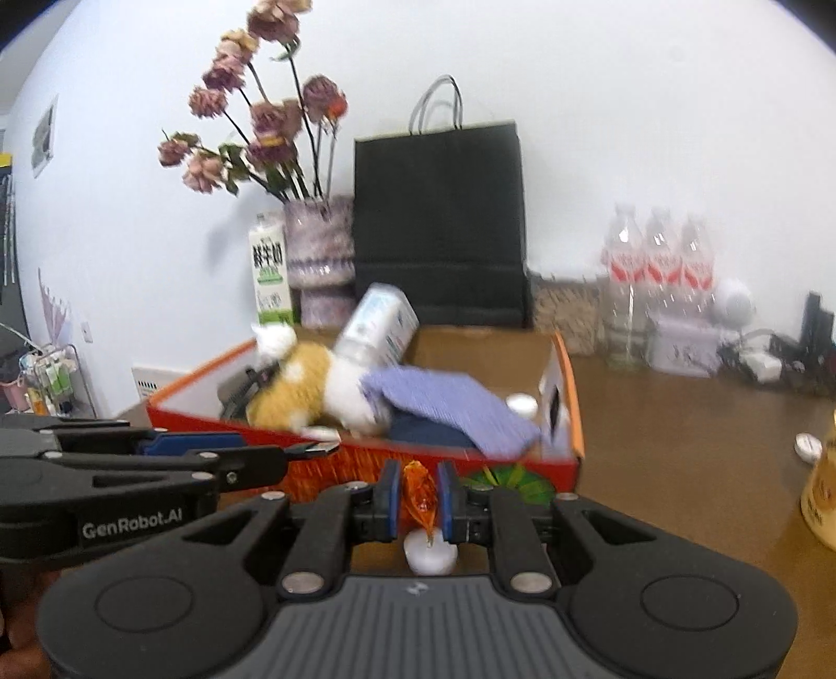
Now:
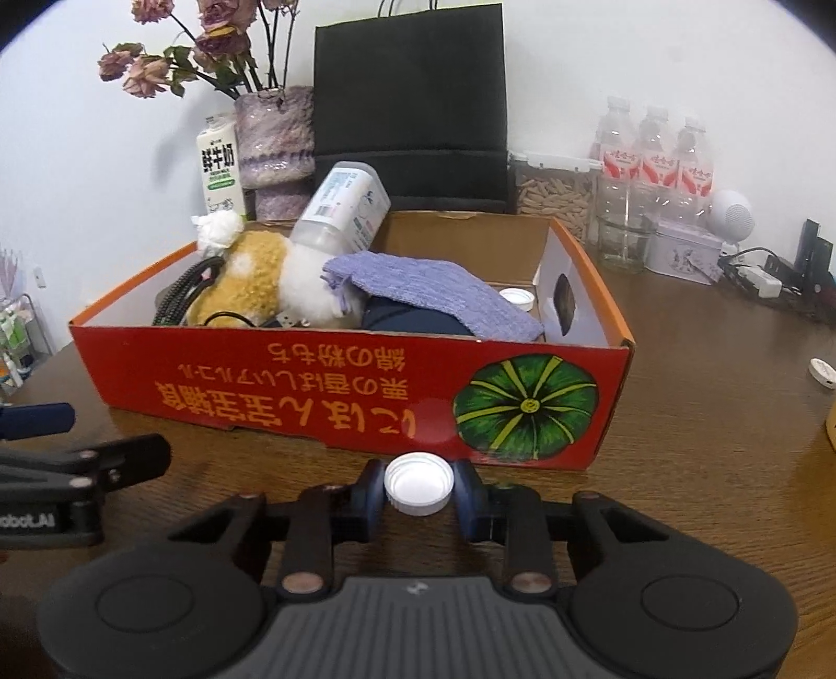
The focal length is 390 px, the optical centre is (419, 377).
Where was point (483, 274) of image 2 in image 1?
[495, 384]
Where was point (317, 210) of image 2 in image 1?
[356, 328]
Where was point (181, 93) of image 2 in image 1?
[235, 191]
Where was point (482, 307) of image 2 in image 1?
[484, 419]
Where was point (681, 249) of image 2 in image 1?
[681, 345]
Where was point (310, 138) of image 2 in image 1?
[350, 246]
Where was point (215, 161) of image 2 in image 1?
[264, 257]
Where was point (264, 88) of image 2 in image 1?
[310, 196]
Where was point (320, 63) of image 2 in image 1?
[359, 176]
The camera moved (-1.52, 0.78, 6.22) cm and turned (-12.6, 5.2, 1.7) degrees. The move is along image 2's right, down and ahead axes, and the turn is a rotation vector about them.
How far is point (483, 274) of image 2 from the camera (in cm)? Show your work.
In image 1: (495, 384)
Lens distortion: small
With the camera's turn undone = (495, 384) rotated by (12.6, -5.2, -1.7) degrees = (459, 296)
Shift in x = 459 − 483 = -24 px
Pixels from centre = 459 − 419 = 40 px
Depth = (focal length × move right − pixels from centre × move ahead) ÷ shift = (390 × (-1.52) − 40 × 6.22) ÷ (-24) = (-592.8 − 248.8) ÷ (-24) = -841.6 ÷ (-24) = 35.1 cm
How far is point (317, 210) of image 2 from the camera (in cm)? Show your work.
In image 1: (356, 328)
Lens distortion: too large to triangulate
Depth ≈ 26.8 cm
